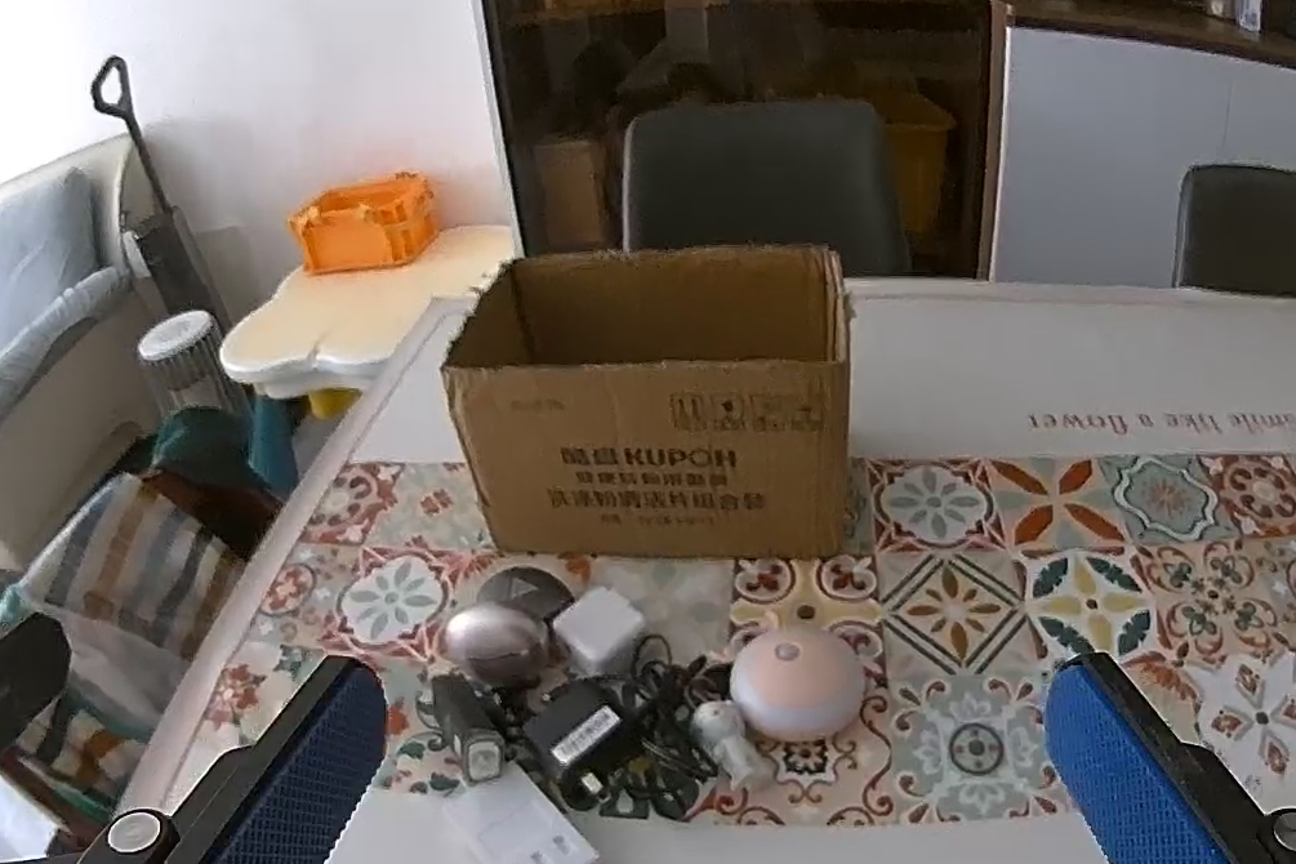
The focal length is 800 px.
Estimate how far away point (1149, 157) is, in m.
1.079
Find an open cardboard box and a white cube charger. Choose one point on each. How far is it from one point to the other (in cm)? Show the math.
Open cardboard box: pixel (660, 406), depth ≈ 42.6 cm
White cube charger: pixel (605, 628), depth ≈ 42.8 cm
Offset in the image plane ≈ 12.6 cm
Depth offset = 42.8 - 42.6 = 0.2 cm
Total distance = √(offset in the image plane² + depth offset²) = √(12.6² + 0.2²) = 12.6 cm
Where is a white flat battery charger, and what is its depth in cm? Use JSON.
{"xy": [525, 860], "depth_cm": 32.9}
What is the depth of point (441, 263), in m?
1.551
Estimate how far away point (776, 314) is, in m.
0.543
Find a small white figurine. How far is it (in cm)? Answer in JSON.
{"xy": [734, 742], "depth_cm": 37.0}
